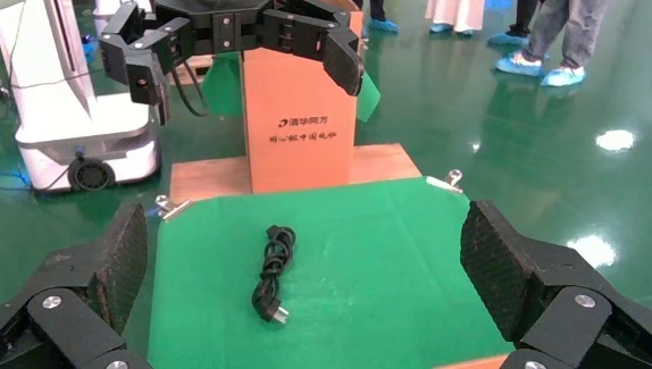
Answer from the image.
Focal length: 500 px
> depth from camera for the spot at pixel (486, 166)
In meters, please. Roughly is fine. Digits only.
2.53
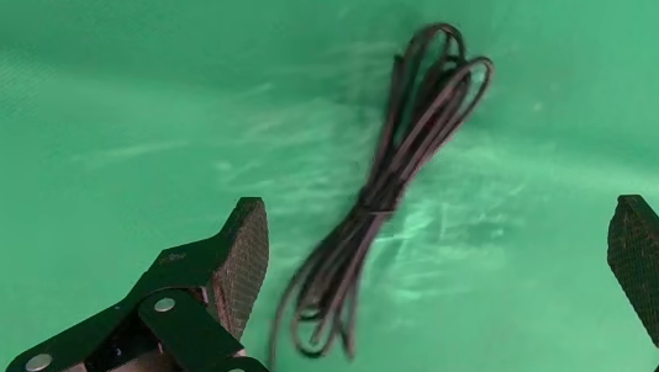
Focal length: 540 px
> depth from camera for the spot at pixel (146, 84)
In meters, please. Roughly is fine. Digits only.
0.24
